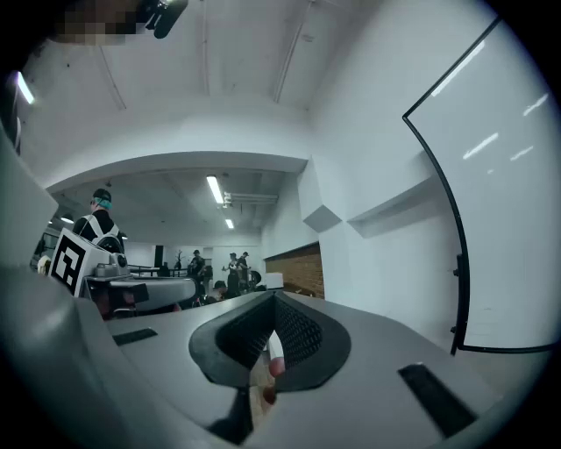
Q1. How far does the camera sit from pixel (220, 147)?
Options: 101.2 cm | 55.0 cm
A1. 101.2 cm

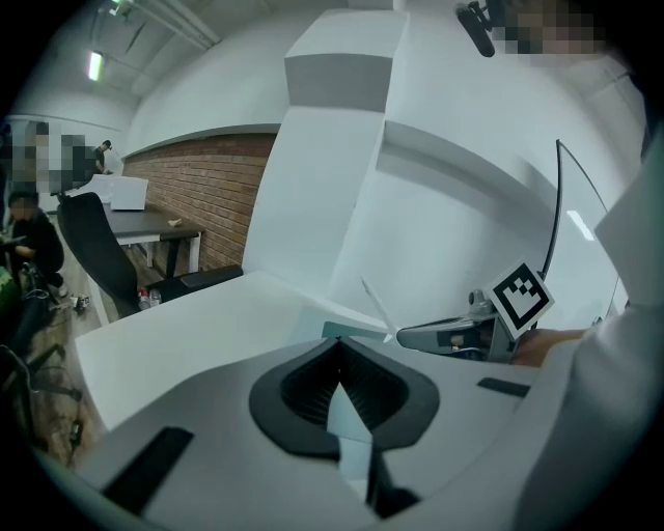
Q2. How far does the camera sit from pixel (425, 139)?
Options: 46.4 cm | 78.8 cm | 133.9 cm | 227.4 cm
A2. 46.4 cm

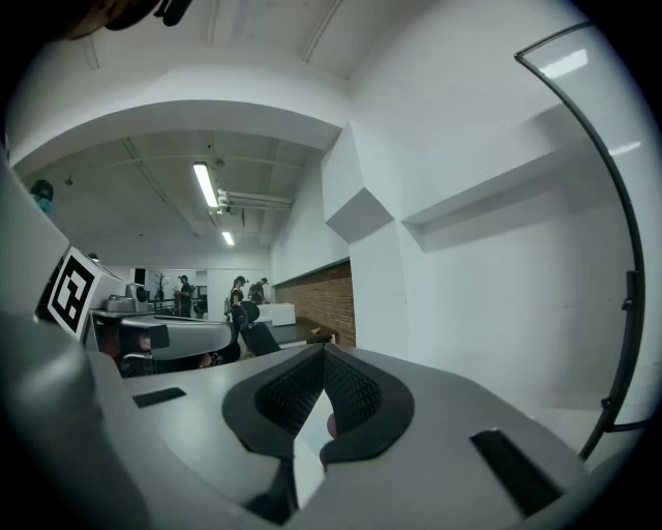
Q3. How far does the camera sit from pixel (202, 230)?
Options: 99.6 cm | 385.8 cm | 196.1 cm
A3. 385.8 cm

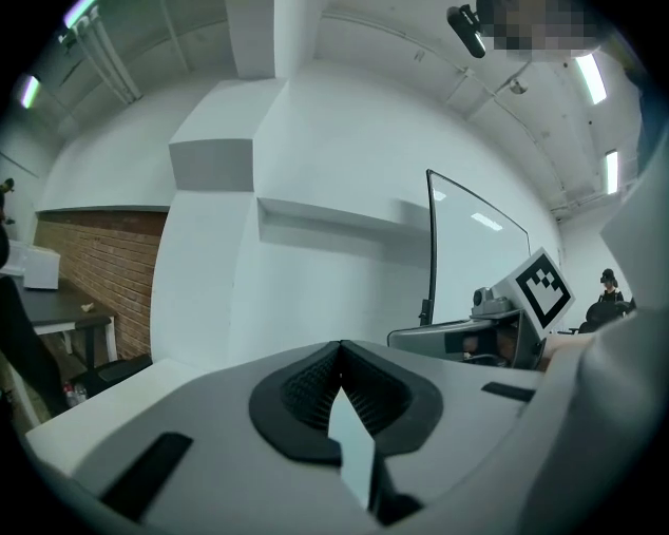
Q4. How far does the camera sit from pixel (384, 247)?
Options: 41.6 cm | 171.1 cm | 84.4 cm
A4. 84.4 cm

